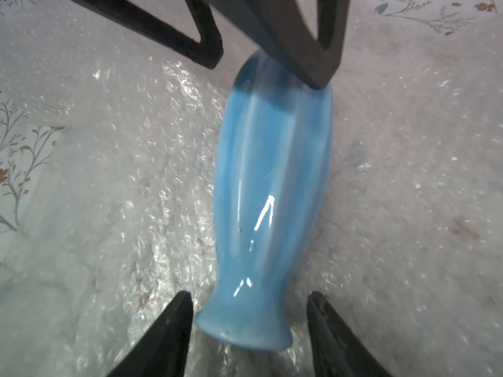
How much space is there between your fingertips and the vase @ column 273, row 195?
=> roughly 1.9 inches
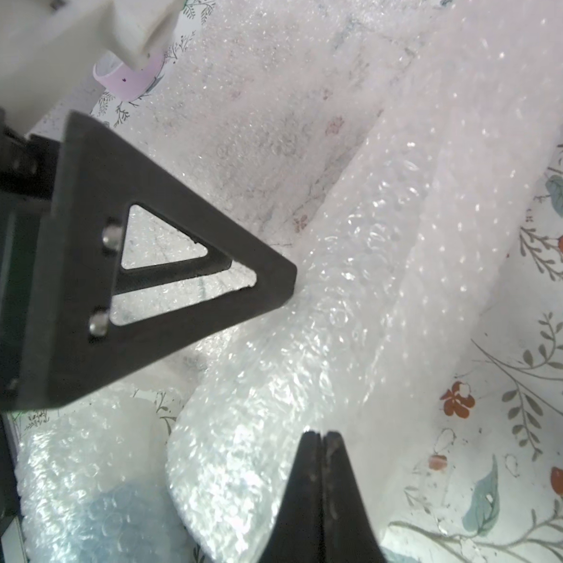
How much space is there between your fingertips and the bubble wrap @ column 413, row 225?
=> roughly 3.2 inches
